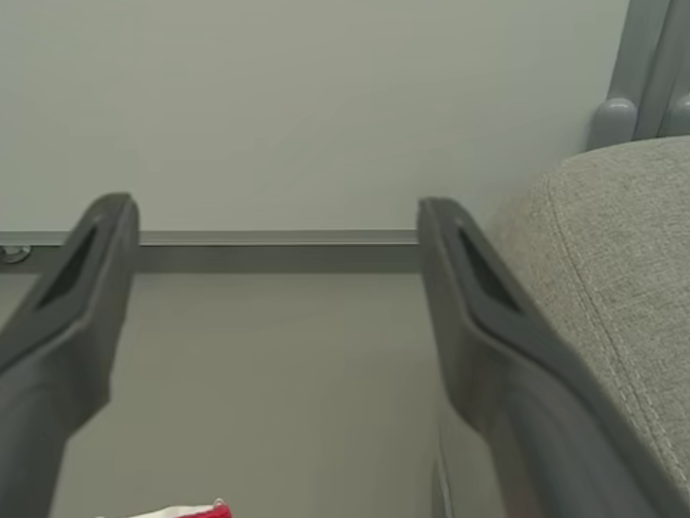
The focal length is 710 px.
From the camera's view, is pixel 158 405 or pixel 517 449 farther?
pixel 158 405

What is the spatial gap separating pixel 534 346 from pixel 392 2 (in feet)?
1.939

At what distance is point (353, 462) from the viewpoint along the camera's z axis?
65.8 centimetres

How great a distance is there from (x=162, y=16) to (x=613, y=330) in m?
0.475

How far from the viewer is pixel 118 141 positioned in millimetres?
700

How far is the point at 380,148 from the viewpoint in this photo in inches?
28.42

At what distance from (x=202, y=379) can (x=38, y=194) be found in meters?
0.272

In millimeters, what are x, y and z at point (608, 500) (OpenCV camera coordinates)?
(23, 21, 70)

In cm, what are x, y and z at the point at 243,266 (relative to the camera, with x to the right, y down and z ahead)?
(-12.3, 0.9, 85.1)

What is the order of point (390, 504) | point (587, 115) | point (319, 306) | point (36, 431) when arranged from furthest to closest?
point (319, 306)
point (587, 115)
point (390, 504)
point (36, 431)

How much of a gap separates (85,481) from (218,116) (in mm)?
361

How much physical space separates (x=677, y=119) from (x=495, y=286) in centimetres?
69.4

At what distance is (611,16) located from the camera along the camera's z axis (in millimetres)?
645

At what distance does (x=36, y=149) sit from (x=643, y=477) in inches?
28.85

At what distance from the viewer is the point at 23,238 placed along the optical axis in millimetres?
775

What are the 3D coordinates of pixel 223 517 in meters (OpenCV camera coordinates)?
(-0.067, 0.140, 0.398)

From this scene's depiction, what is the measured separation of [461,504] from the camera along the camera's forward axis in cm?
45.3

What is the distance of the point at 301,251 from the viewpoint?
873mm

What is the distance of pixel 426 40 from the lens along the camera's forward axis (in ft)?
2.132

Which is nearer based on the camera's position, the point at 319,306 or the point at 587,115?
the point at 587,115

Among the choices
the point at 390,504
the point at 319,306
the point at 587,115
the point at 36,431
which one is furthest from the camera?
the point at 319,306

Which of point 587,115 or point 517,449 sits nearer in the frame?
point 517,449

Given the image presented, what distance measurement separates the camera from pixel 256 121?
0.694 meters
